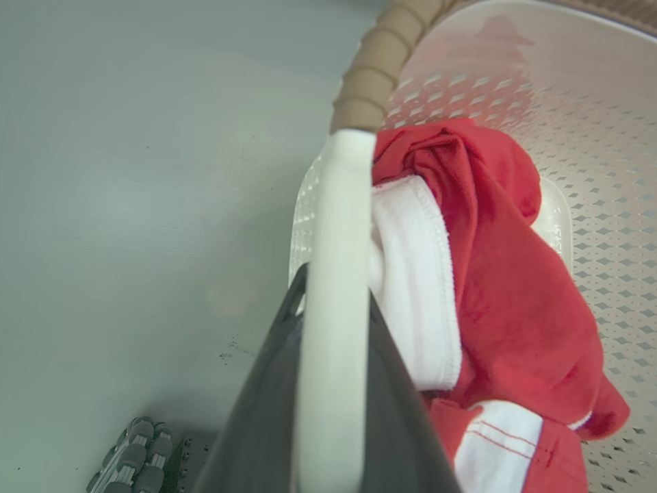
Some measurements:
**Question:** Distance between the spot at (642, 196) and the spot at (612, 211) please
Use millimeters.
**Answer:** 19 millimeters

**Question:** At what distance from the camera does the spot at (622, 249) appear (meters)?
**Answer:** 0.221 meters

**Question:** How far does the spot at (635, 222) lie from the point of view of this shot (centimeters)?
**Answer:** 21.2 centimeters

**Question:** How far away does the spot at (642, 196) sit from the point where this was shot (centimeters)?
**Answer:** 20.4 centimeters

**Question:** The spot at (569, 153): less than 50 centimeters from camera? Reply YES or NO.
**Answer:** YES

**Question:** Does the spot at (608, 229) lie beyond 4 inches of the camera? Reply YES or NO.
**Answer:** YES

